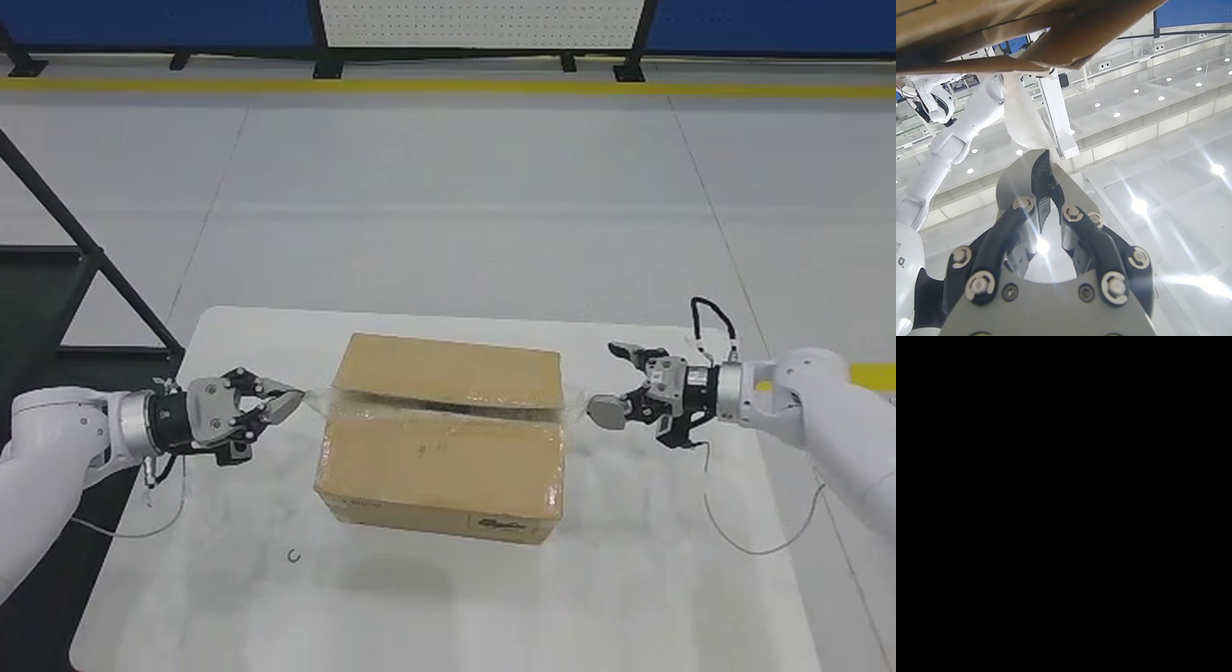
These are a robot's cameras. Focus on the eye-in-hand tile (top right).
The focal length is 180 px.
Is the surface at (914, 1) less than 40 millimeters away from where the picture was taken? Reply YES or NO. NO
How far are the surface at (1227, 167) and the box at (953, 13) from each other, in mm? 5918 millimeters
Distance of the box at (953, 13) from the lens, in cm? 7.8 centimeters
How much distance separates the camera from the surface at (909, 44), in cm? 8.1 centimeters
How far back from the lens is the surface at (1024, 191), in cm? 10.1 centimeters
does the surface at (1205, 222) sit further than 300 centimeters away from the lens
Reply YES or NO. YES
